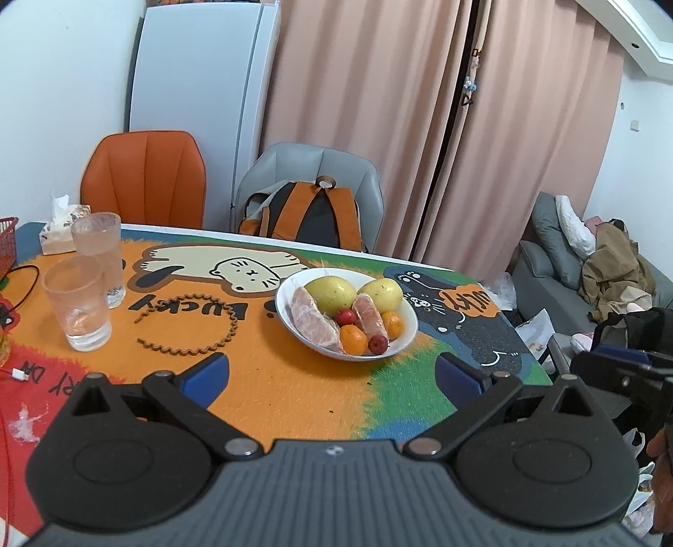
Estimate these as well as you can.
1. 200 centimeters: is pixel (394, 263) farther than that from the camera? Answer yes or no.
No
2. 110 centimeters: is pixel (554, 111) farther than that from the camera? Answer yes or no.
Yes
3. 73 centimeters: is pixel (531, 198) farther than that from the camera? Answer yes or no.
Yes
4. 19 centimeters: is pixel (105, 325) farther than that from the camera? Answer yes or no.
Yes
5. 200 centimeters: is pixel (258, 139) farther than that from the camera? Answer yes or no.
No
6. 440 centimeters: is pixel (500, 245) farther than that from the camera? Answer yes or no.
No
